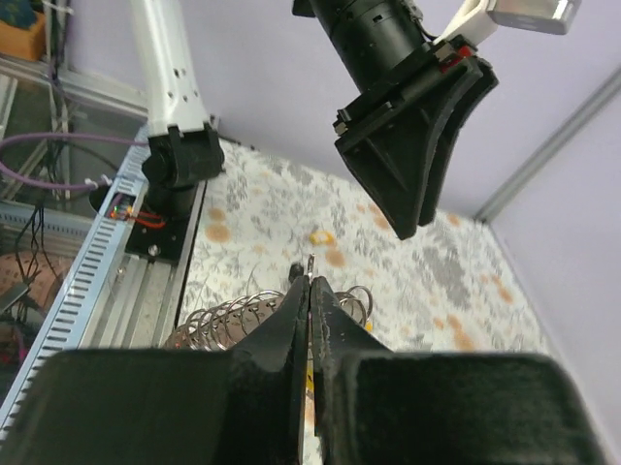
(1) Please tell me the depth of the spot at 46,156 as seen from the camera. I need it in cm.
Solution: The distance between the lens and the spot at 46,156 is 55.7 centimetres.
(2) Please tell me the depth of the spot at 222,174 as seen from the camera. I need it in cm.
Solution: The distance between the lens and the spot at 222,174 is 67.8 centimetres.
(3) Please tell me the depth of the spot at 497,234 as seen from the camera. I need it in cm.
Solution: The distance between the lens and the spot at 497,234 is 97.9 centimetres.
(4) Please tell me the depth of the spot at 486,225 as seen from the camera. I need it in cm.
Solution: The distance between the lens and the spot at 486,225 is 101.9 centimetres.
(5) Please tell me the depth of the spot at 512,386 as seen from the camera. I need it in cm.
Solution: The distance between the lens and the spot at 512,386 is 3.2 centimetres.
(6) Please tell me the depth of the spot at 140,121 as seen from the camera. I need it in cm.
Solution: The distance between the lens and the spot at 140,121 is 71.2 centimetres.
